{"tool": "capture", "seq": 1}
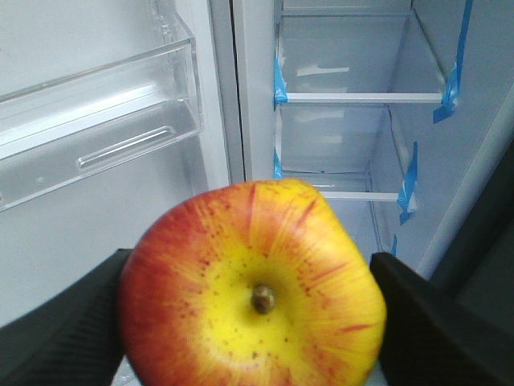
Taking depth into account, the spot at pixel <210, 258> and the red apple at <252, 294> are 0.5 in apart.
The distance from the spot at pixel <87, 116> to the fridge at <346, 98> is 17.0 in.
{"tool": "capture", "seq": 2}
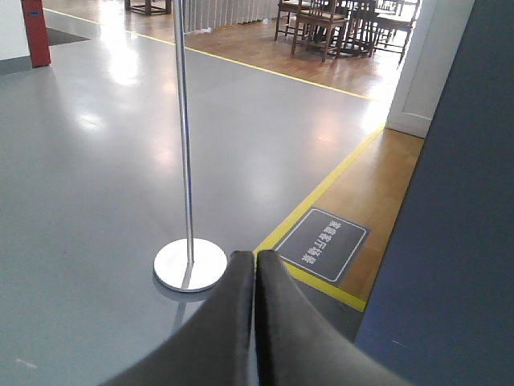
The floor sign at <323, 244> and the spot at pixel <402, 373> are 40.3 in apart.
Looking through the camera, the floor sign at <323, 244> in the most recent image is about 68.3 in away.
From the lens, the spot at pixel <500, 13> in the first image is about 20.6 in away.
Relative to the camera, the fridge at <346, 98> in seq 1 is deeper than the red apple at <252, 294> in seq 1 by 21.9 in.
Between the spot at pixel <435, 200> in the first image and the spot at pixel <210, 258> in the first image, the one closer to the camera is the spot at pixel <210, 258> in the first image.
